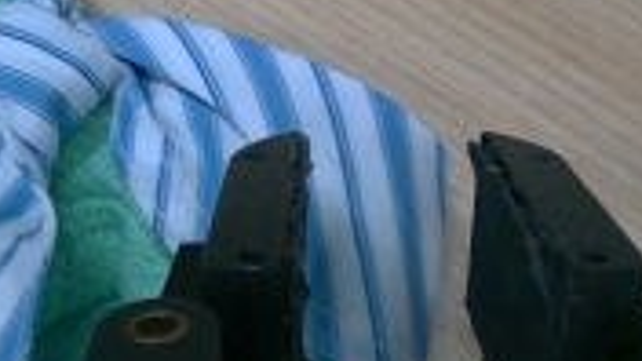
Estimate the real-world distance between the spot at (100, 49) and the spot at (421, 308). Tell me briefly.
They're about 6.1 centimetres apart.

How far from the camera would you say the spot at (49, 45) is? Tell me briefly.
It's roughly 12.2 centimetres from the lens.

Could you estimate how far the spot at (191, 176) is from the camera? Tell me briefly.
Close to 11.0 centimetres.

What is the depth value of the spot at (421, 308)? Tell me briefly.
The spot at (421, 308) sits about 9.9 centimetres away.

I want the one farther from the camera, the spot at (366, 16) or the spot at (23, 129). Tell me briefly.
My answer is the spot at (366, 16).

Tell me the distance from the camera to the spot at (100, 49). Tell me briefly.
It's about 11.8 centimetres away.

